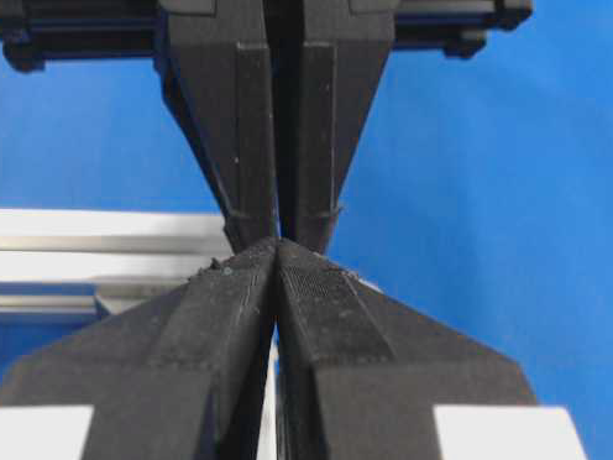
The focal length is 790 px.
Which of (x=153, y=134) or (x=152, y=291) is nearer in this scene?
(x=152, y=291)

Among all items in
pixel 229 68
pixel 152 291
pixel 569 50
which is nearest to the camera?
pixel 229 68

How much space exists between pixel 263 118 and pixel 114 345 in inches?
4.74

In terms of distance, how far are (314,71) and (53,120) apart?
0.576 feet

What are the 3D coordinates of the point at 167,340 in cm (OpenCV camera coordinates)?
(-1.5, 1.2, 8.7)

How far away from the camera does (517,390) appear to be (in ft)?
0.237

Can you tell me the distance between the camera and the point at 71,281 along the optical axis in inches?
10.00

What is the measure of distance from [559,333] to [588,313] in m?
0.017

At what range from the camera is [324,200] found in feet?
0.691

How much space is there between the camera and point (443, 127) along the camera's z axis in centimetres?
35.9

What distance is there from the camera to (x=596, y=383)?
289 millimetres

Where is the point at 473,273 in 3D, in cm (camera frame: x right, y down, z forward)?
(6.5, 1.7, 31.2)

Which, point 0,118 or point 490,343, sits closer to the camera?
point 490,343

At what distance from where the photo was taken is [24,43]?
0.685 ft

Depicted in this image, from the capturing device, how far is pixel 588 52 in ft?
1.331

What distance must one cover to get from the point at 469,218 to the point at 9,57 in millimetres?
193

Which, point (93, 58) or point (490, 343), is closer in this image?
point (93, 58)

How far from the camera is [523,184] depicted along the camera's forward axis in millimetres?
344

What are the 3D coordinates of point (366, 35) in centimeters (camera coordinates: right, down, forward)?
(1.5, -4.9, 19.8)

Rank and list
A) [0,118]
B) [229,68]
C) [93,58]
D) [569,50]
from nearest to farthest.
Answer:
1. [229,68]
2. [93,58]
3. [0,118]
4. [569,50]

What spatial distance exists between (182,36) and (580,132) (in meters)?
0.240

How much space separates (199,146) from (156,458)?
155mm

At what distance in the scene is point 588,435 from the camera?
0.276 m
